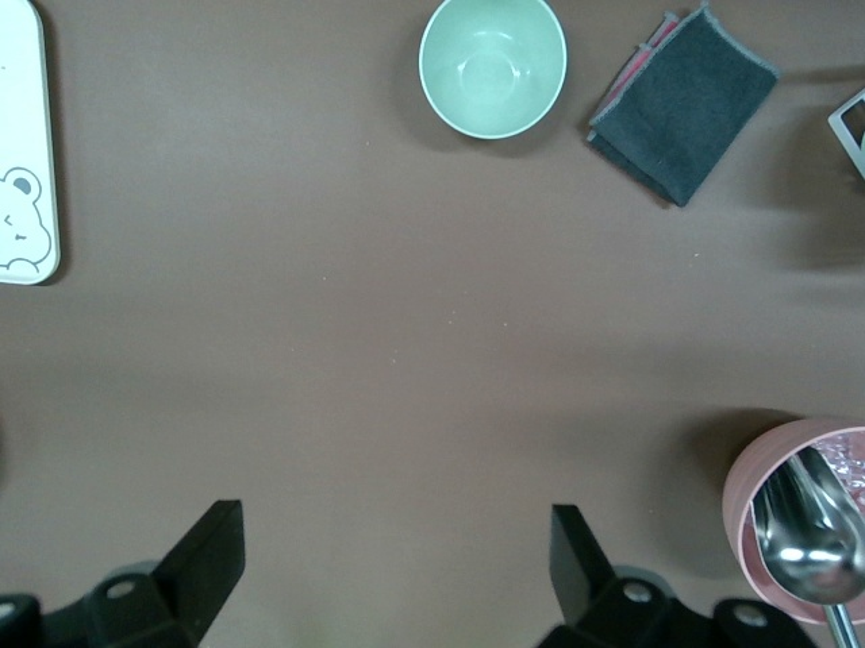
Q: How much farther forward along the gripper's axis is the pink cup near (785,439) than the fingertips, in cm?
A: 28.7 centimetres.
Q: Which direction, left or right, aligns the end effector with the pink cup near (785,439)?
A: Right.
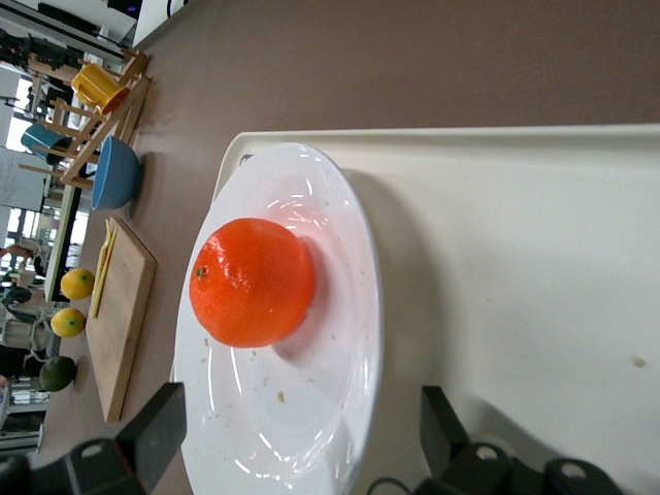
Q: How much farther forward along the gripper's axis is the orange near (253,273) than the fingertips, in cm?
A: 1.1 centimetres.
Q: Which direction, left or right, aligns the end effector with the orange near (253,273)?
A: Left.
